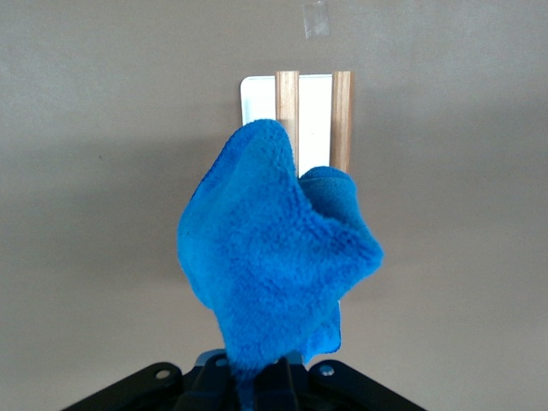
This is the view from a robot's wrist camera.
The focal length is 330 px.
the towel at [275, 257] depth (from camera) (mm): 129
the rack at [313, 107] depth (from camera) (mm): 331
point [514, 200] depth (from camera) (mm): 381
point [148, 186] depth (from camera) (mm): 351
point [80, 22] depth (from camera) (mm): 299
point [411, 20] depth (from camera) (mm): 313
